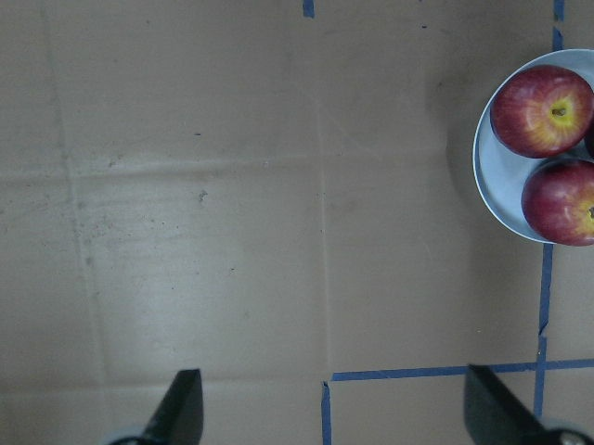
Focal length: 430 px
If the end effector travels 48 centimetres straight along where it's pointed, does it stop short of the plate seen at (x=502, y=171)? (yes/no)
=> no
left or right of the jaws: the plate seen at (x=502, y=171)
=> right
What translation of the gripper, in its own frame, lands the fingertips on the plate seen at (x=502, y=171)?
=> right 19.0 centimetres, up 8.4 centimetres, forward 27.6 centimetres
